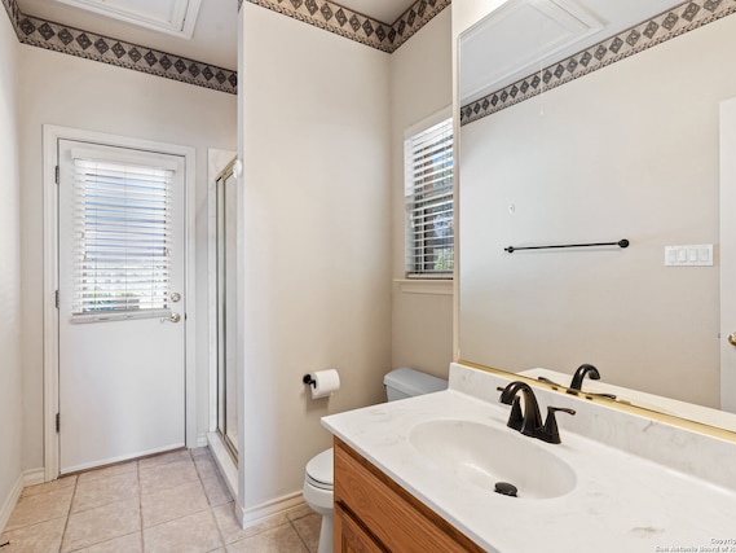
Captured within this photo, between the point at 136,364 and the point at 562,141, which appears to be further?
the point at 136,364

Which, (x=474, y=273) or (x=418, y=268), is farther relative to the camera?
(x=418, y=268)

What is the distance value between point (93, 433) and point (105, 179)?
64.2 inches

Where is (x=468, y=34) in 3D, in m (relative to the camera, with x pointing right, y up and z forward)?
(0.37, 0.91, 1.42)

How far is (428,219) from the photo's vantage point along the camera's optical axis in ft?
6.52

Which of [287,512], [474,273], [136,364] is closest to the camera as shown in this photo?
[474,273]

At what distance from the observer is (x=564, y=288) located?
3.64 feet

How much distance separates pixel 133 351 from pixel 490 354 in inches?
90.4

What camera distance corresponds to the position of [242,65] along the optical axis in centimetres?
179

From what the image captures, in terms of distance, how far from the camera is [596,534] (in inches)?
25.4

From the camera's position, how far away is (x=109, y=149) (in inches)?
92.1

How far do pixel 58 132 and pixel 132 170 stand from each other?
42cm

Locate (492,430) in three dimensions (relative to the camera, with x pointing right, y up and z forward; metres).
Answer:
(0.35, -0.44, 1.09)

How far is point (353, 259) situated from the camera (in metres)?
2.14

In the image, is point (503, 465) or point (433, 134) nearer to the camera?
point (503, 465)

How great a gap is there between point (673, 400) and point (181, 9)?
2775mm

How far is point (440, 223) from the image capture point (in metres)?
1.88

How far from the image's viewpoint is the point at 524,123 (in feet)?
4.04

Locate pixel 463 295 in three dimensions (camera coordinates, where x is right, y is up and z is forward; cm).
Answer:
(36, -7, 143)

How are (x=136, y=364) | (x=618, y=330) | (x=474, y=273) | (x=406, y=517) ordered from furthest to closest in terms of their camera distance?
(x=136, y=364), (x=474, y=273), (x=618, y=330), (x=406, y=517)

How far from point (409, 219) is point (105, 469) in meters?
2.47

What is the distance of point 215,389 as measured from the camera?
268cm

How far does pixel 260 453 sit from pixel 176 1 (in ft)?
8.10
